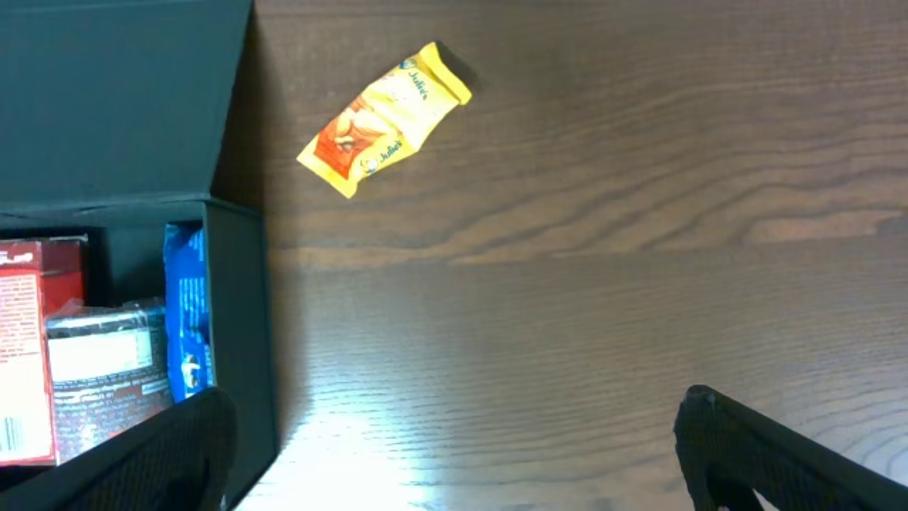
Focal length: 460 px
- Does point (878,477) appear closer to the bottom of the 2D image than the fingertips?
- yes
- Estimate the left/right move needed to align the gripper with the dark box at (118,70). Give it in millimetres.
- left by 229 millimetres
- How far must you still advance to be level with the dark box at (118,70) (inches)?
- 10.3 inches
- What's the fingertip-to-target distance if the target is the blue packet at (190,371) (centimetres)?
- 25.9 centimetres
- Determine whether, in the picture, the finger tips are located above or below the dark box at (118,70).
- below
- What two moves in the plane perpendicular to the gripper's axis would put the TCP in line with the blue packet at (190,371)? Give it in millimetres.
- left by 166 millimetres, down by 118 millimetres
